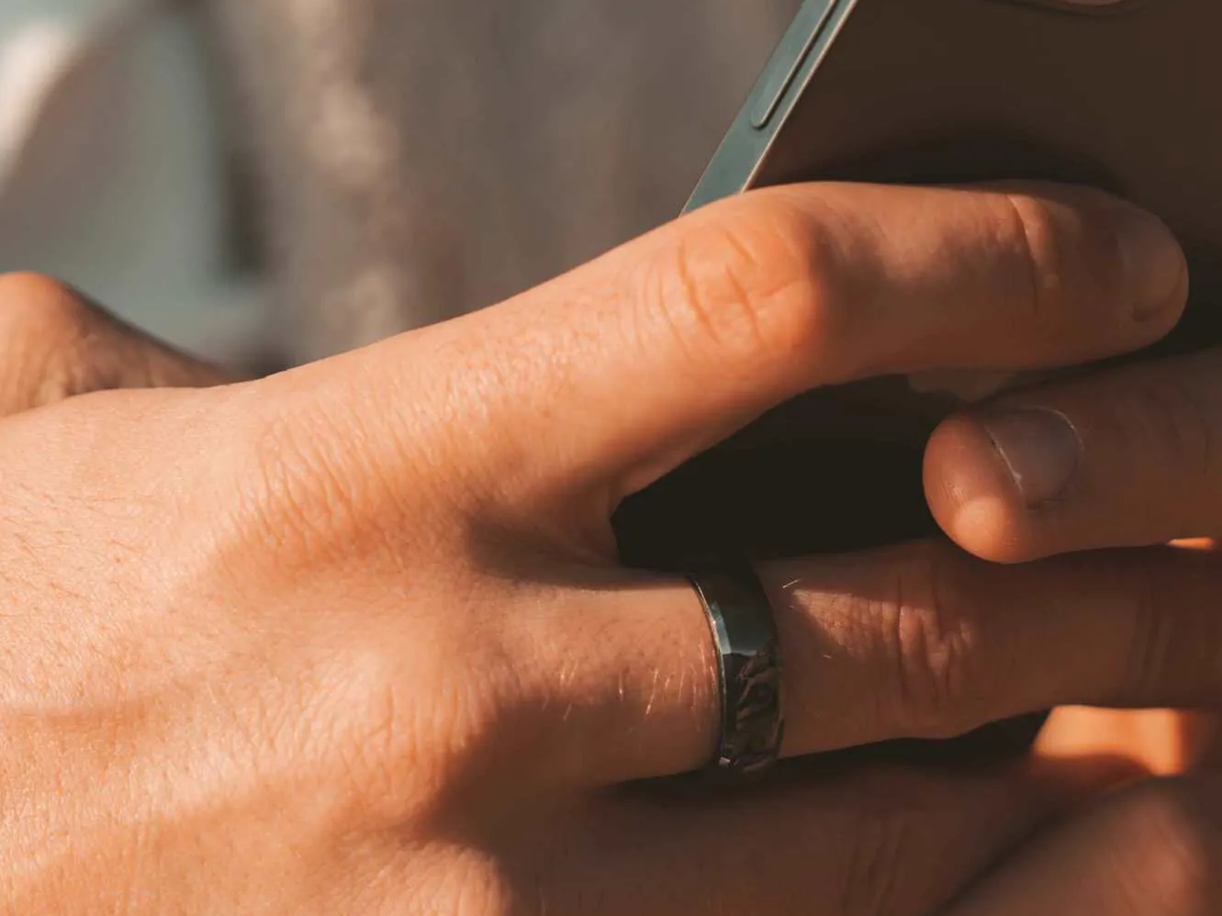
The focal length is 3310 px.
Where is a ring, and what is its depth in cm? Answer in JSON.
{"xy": [743, 674], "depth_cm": 36.6}
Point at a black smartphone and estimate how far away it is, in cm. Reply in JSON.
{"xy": [1130, 8], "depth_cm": 37.8}
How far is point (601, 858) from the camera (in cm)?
36.9
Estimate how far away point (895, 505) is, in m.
0.407
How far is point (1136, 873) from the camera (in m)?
0.416
